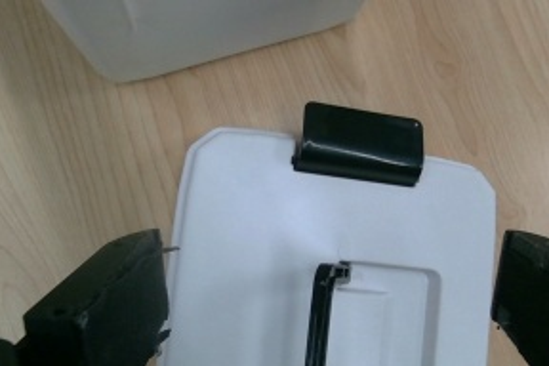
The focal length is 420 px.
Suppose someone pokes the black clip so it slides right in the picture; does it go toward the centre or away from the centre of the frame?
away from the centre
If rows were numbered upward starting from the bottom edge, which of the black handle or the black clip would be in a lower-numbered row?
the black handle
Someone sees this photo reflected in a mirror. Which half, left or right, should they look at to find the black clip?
left
